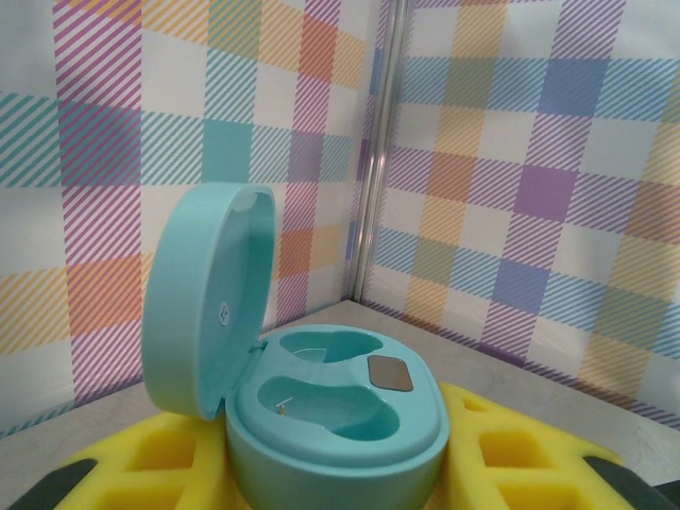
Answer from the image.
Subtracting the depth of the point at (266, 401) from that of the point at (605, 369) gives 64.0 cm.
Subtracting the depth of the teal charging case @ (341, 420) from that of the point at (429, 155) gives 77.3 cm.
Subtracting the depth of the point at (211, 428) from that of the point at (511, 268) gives 71.5 cm.
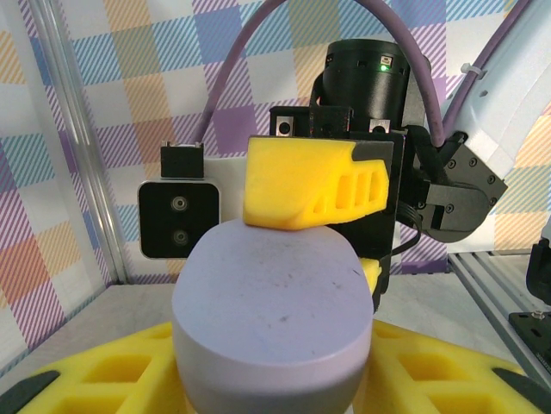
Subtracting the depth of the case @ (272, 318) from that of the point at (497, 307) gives 44.5 cm.
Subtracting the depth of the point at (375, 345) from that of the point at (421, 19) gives 50.1 cm.
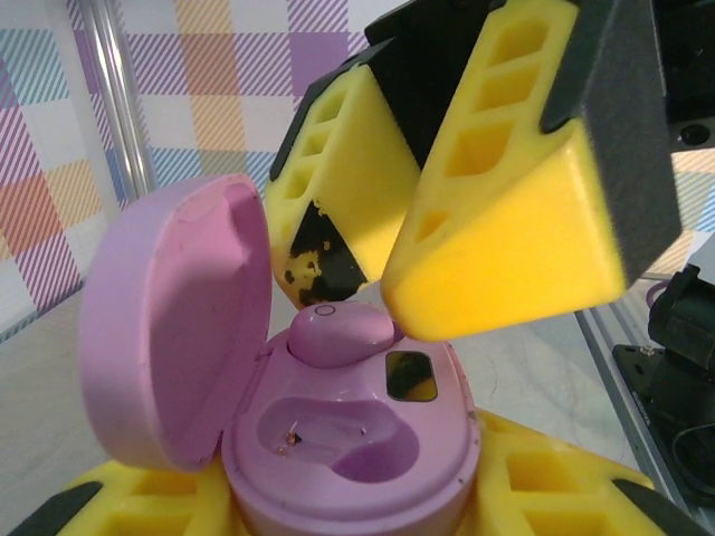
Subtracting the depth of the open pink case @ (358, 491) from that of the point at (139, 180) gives 71.5 cm.
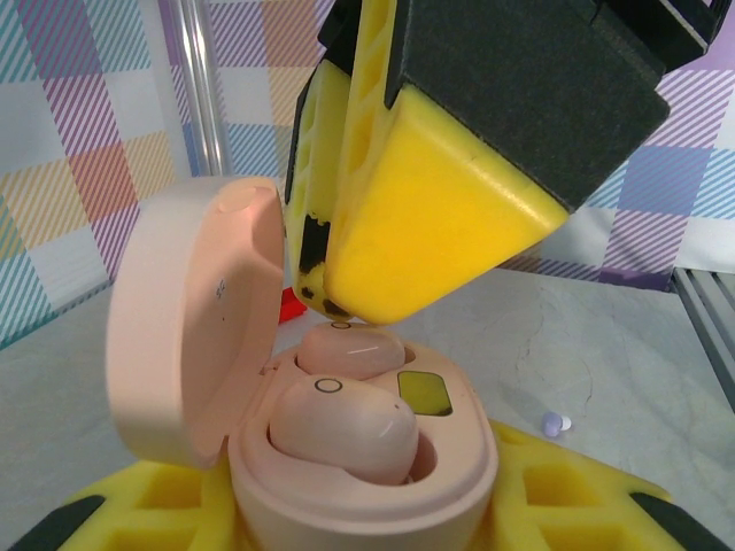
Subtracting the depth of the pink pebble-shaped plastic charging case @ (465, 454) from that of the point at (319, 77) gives 5.6 cm.
